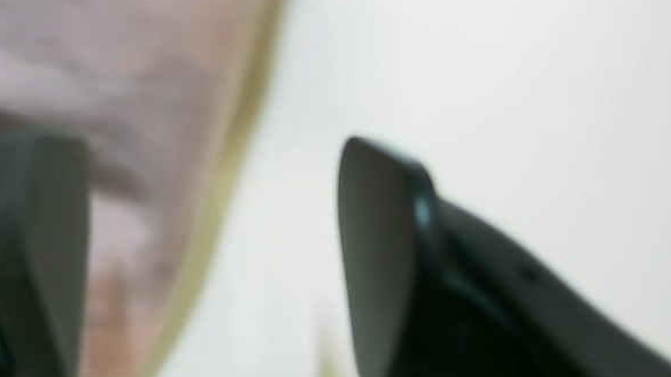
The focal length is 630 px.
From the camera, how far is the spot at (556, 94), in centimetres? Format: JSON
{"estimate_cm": 15.7}
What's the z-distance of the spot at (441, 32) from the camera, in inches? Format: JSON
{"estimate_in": 6.3}
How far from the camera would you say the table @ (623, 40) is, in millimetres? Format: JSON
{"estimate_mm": 157}
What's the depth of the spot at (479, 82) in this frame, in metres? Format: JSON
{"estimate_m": 0.158}
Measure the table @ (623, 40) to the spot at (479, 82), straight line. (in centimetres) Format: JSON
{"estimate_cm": 3.1}
